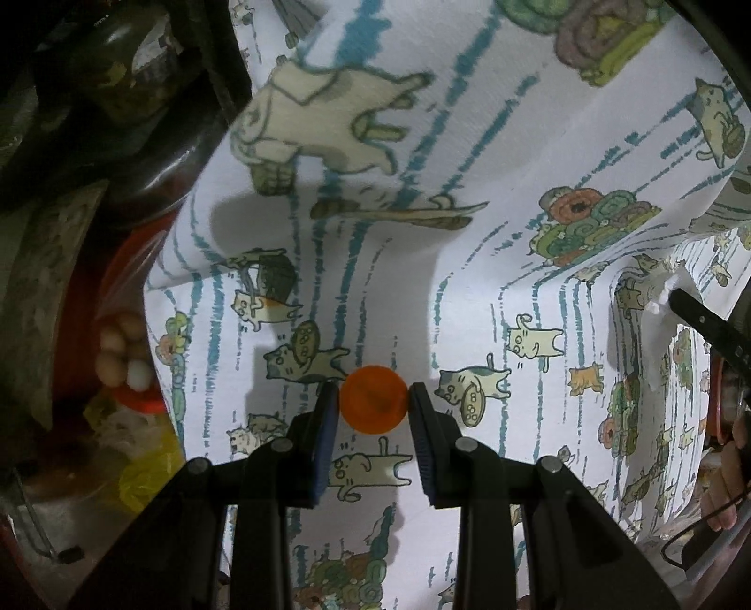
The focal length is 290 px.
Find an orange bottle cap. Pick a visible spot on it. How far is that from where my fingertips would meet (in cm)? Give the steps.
Where the fingertips would meet: at (372, 391), depth ≈ 13.1 cm
Orange bottle cap: at (374, 397), depth ≈ 11.6 cm
Ahead = object depth - fingertip depth = 11.6 - 13.1 = -1.5 cm
Right of the fingertips ≈ 0.1 cm
Down from the fingertips ≈ -0.1 cm
Total distance = √(ahead² + right² + down²) = √((-1.5)² + 0.1² + (-0.1)²) = 1.5 cm
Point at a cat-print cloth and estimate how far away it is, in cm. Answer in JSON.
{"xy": [452, 195], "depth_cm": 7.1}
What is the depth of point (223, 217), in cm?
7.0
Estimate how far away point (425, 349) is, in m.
0.174
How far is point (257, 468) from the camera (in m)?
0.064
